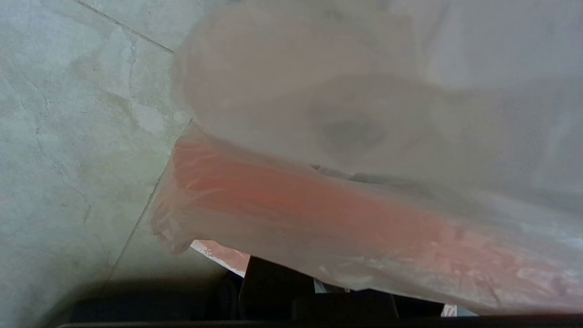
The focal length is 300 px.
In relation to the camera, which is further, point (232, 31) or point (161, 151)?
point (161, 151)

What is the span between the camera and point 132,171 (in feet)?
1.331

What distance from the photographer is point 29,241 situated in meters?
0.441

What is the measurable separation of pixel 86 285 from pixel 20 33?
416 mm

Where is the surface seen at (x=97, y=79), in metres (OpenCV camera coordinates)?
(-0.217, -0.100, 0.332)

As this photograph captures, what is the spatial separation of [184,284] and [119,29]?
444 millimetres

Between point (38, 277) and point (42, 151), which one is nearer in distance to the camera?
point (42, 151)

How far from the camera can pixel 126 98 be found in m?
0.349

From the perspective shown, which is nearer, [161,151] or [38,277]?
[161,151]

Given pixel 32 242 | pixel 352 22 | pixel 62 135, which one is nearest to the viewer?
pixel 352 22

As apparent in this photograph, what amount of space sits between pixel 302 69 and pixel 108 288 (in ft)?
1.706

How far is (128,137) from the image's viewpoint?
377 mm

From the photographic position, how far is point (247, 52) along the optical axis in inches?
11.20

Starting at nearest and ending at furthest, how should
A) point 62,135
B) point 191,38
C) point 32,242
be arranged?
point 191,38 → point 62,135 → point 32,242

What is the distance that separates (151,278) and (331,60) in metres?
0.491

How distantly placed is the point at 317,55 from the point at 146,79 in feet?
0.664

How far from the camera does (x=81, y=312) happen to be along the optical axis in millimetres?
461

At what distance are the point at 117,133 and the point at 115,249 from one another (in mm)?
219

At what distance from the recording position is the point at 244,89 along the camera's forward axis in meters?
0.294

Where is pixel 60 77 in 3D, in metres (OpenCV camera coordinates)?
(-0.252, -0.100, 0.324)

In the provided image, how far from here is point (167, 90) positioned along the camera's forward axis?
0.354 meters

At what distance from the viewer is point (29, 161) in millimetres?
371

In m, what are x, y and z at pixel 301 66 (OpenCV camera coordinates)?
(0.010, -0.096, 0.280)
